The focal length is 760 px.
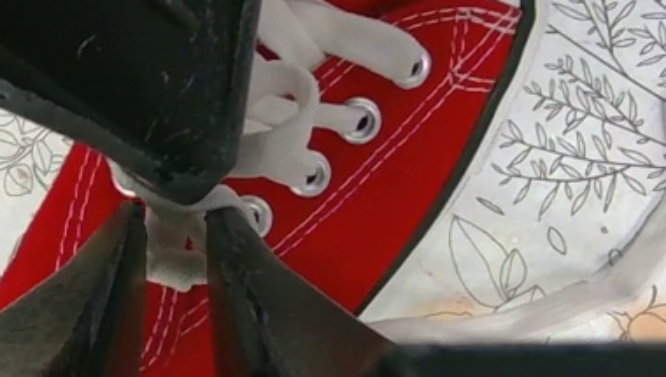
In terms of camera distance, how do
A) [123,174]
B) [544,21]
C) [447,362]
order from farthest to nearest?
[544,21], [123,174], [447,362]

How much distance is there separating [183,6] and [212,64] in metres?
0.013

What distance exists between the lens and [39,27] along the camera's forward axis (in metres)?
0.089

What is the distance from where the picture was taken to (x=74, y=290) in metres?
0.094

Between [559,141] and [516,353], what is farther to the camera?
[559,141]

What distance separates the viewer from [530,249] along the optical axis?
0.703ft

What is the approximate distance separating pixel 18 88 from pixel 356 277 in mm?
106

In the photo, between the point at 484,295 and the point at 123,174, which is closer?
the point at 123,174

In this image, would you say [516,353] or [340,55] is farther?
[340,55]

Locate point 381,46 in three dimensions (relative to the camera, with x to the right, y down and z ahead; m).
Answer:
(0.009, -0.030, 0.162)

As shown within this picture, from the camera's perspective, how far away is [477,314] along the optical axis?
215 millimetres

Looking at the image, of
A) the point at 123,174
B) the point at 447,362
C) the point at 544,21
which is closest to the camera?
the point at 447,362

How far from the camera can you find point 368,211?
0.569 feet

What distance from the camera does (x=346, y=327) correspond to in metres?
0.090

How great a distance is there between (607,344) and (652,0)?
0.195 m

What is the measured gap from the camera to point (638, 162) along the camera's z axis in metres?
0.214

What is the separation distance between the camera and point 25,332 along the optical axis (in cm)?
8.0

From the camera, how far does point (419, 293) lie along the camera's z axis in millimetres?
213

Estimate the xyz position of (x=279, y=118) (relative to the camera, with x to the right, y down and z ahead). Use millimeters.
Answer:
(-12, -15, 161)

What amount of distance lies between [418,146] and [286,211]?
0.033m

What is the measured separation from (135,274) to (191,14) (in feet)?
0.160

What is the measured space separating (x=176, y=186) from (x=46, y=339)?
0.049 metres

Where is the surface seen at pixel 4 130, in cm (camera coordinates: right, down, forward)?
(-9.3, -1.6, 20.3)
